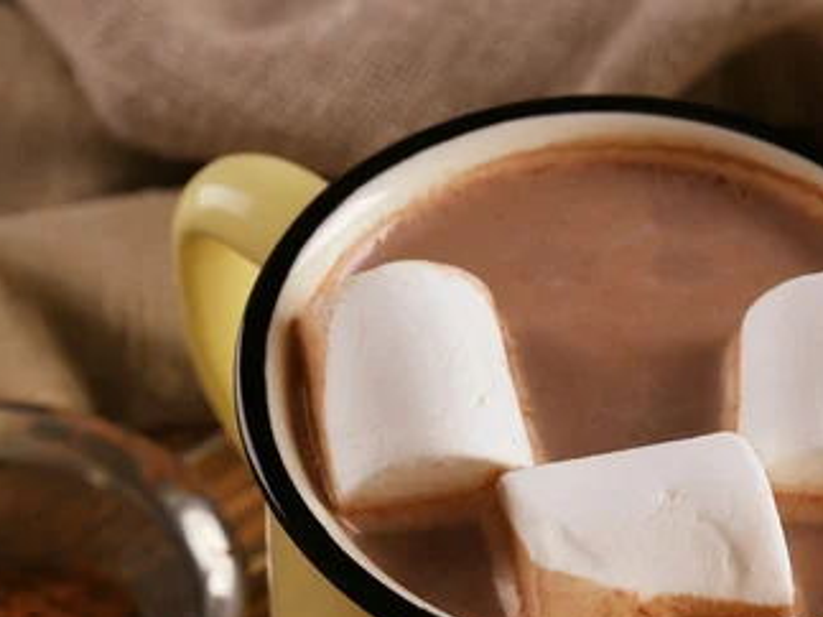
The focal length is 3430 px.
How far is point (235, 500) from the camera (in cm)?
53.5
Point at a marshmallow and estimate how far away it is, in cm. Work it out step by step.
Position in the image: (651, 551)
Opposite edges: (513, 549), (786, 551)
Size in the image = √((786 − 513)² + (551 − 549)²) = 273 px
Actual size ≈ 3.1 cm
Depth = focal length × actual size / size in the image = 3430 × 3.1 / 273 = 38.9 cm
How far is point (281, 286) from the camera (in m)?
0.418
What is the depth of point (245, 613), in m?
0.505
